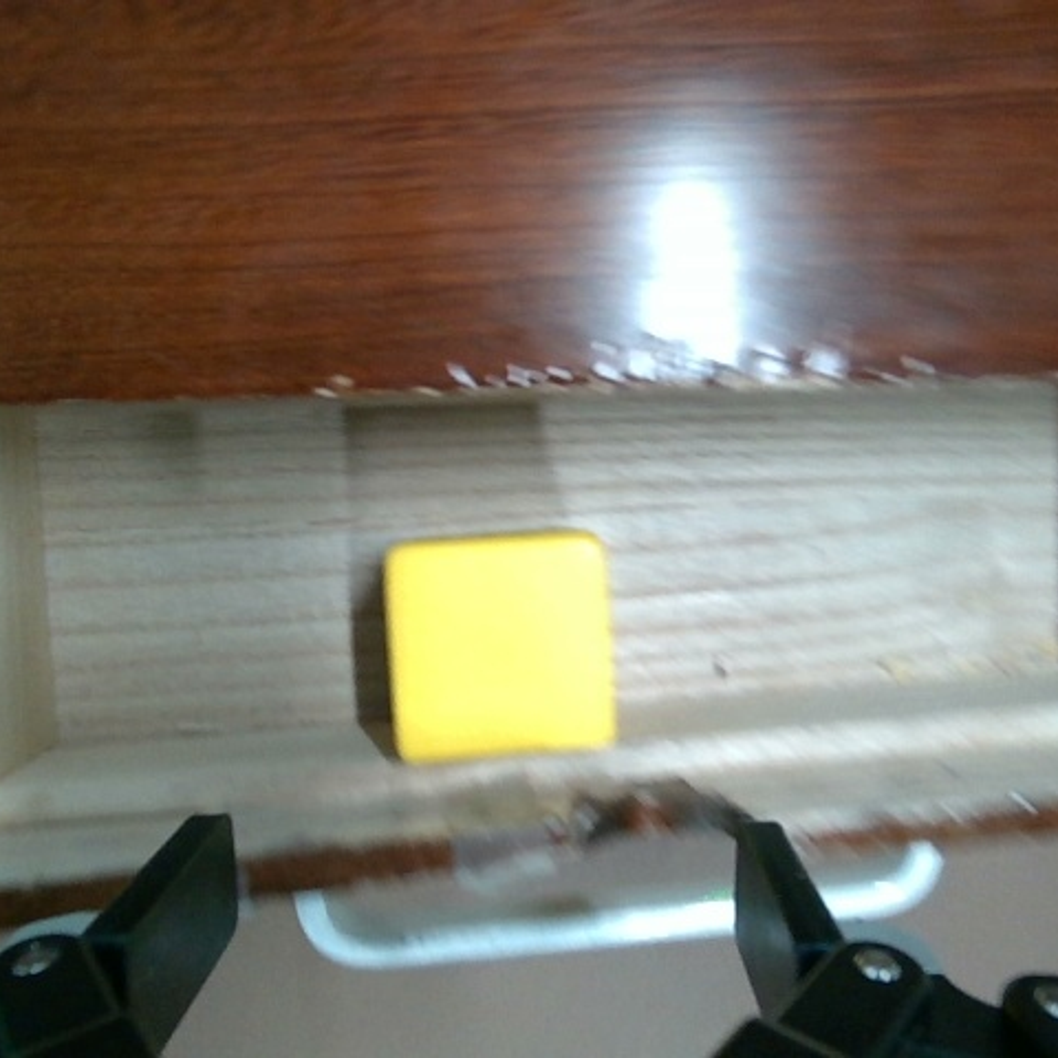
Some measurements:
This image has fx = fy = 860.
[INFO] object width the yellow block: 0.051 m
